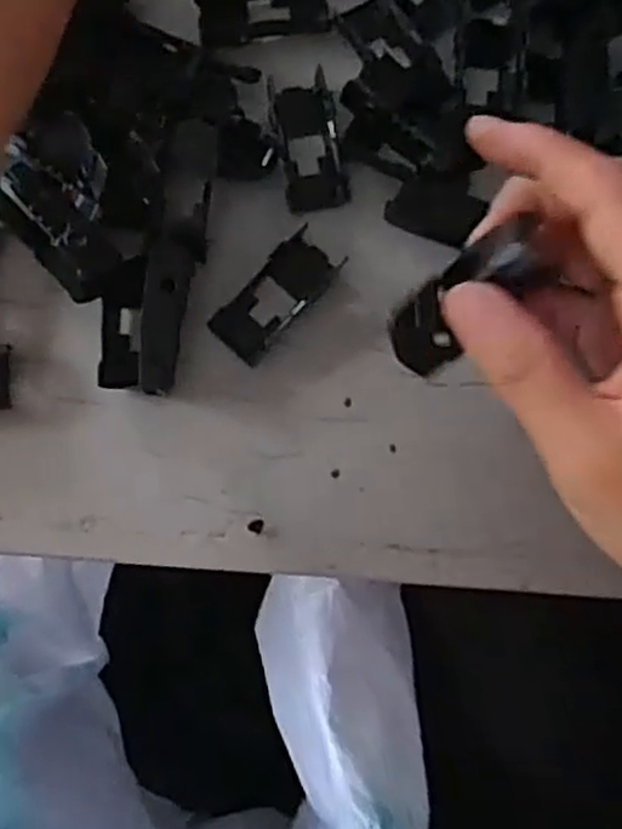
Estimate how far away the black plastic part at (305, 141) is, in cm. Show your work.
Endpoints: (317, 68), (343, 205)
True span ≈ 5.4 cm
Span in pixels = √((343 - 317)² + (205 - 68)²) = 139 px
Focal length ≈ 850 px
Distance from the camera = focal length × true span / span in pixels = 850 × 5.4 / 139 = 33.0 cm
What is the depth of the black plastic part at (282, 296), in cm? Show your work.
Endpoints: (322, 250), (228, 349)
True span ≈ 5.2 cm
Span in pixels = √((322 - 228)² + (349 - 250)²) = 137 px
Distance from the camera = focal length × true span / span in pixels = 850 × 5.2 / 137 = 32.3 cm
